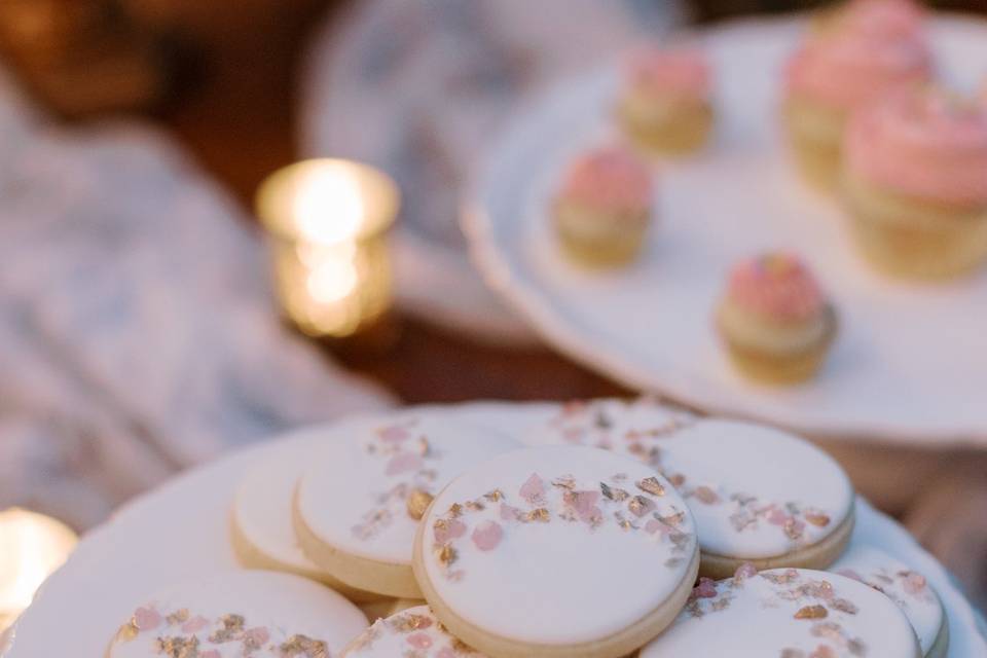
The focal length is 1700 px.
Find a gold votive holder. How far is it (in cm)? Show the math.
Location: (331, 243)
Endpoints: (321, 160), (341, 337)
Apparent size = √((341 − 321)² + (337 − 160)²) = 178 px
Real size ≈ 7.4 cm
Distance from the camera = focal length × real size ÷ apparent size = 1700 × 7.4 ÷ 178 = 70.7 cm
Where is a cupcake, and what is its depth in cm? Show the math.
Location: (841, 92)
Endpoints: (792, 145), (890, 40)
Apparent size = √((890 − 792)² + (145 − 40)²) = 144 px
Real size ≈ 5.3 cm
Distance from the camera = focal length × real size ÷ apparent size = 1700 × 5.3 ÷ 144 = 62.6 cm
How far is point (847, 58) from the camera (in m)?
0.617
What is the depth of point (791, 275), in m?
0.539
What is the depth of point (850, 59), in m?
0.616
